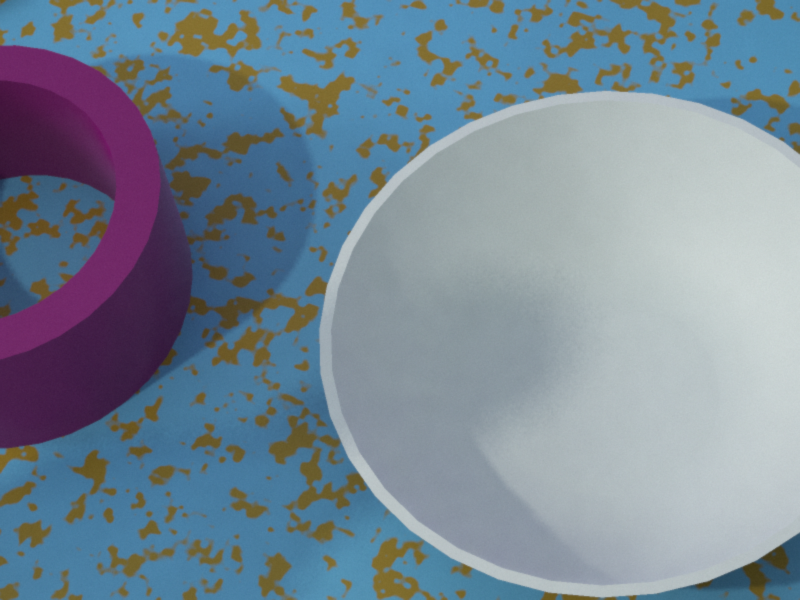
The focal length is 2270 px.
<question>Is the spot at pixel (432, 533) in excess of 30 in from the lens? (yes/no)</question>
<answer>No</answer>
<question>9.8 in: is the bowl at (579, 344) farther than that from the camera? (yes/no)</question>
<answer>Yes</answer>
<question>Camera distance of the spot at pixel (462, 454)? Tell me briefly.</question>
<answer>Roughly 23.3 in from the viewpoint.</answer>
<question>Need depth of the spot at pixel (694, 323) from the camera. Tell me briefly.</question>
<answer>Depth: 23.9 in.</answer>
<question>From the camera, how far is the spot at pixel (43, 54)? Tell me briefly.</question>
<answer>It's roughly 24.4 in from the lens.</answer>
